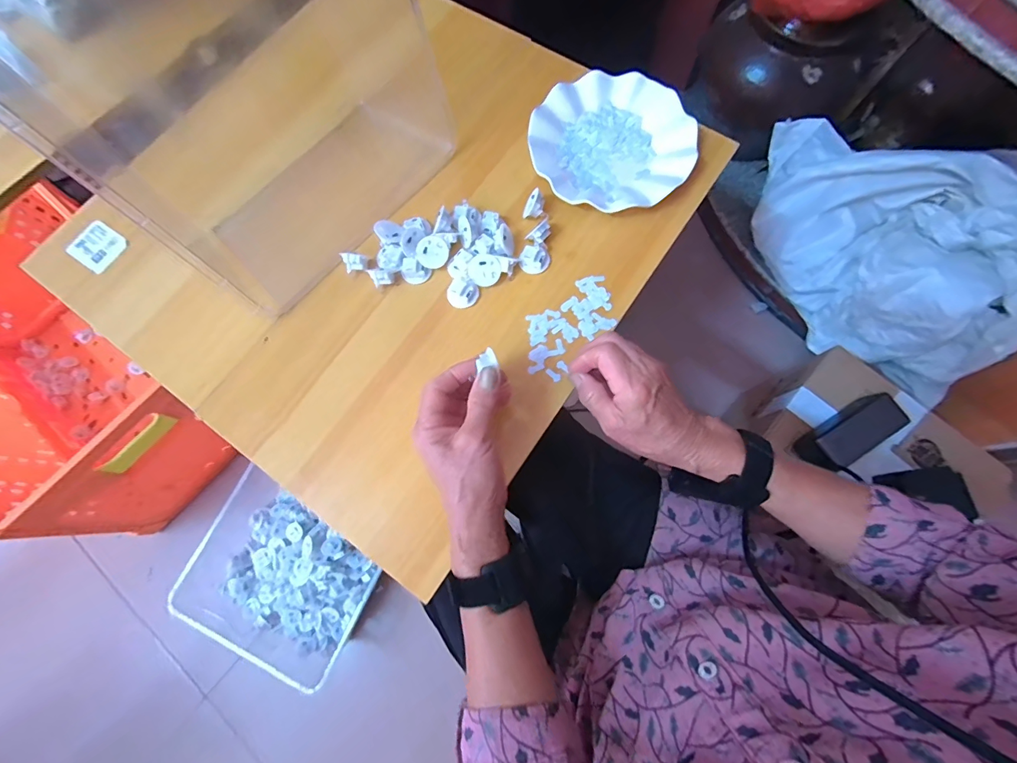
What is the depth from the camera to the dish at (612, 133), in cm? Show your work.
Edges: (528, 143), (698, 143)
True size across the line of sight ≈ 19.5 cm
Apparent size = 698 - 528 = 170 px
Focal length ≈ 430 px
Distance from the camera = focal length · true size / apparent size = 430 · 19.5 / 170 = 49.3 cm
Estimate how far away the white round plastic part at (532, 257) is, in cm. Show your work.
Edges: (517, 260), (551, 260)
True size across the line of sight ≈ 3.5 cm
Apparent size = 551 - 517 = 34 px
Distance from the camera = focal length · true size / apparent size = 430 · 3.5 / 34 = 44.3 cm
